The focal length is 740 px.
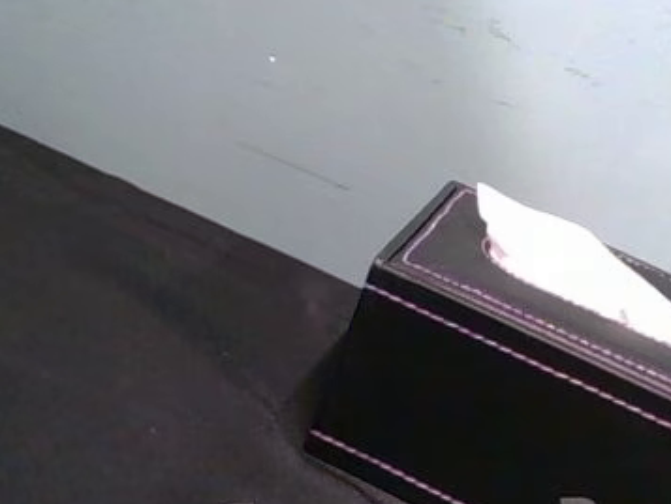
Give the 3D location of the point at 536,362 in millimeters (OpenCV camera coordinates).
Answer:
(71, 39, 257)

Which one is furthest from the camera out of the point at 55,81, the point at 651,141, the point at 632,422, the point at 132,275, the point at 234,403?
the point at 55,81

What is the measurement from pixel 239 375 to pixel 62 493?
10.3cm

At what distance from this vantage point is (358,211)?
71.8cm

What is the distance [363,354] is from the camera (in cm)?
28.3

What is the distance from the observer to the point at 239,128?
73.7 cm

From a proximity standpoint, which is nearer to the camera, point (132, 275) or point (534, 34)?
point (132, 275)

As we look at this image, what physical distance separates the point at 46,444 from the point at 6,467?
0.017 meters

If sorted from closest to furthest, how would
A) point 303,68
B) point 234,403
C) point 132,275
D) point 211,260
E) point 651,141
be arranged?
point 234,403 < point 132,275 < point 211,260 < point 651,141 < point 303,68

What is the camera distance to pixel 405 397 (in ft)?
0.928

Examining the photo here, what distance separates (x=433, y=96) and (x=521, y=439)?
44.0cm

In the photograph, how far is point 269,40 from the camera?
2.287 ft

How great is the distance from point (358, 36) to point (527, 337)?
0.467 metres

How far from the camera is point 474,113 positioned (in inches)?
25.57

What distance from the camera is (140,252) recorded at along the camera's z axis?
413mm

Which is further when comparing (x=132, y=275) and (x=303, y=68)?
(x=303, y=68)

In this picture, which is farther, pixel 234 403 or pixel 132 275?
pixel 132 275

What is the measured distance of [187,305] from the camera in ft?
1.248

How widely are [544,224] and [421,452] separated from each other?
10.8cm

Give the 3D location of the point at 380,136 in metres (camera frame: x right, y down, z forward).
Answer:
(0.042, -0.105, 0.687)

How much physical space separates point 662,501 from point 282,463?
14.6 centimetres

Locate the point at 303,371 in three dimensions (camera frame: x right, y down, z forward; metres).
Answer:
(-0.015, 0.058, 0.359)

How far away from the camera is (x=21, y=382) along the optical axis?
0.298m
